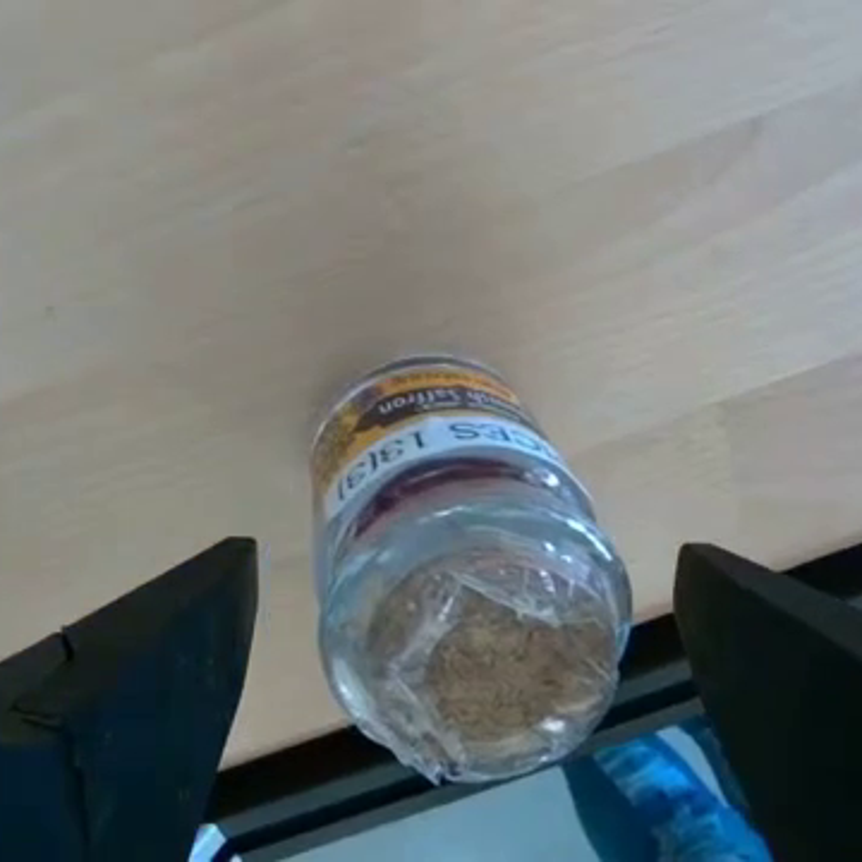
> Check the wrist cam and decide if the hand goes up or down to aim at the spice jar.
up
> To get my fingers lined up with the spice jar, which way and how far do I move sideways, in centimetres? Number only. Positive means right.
-0.3
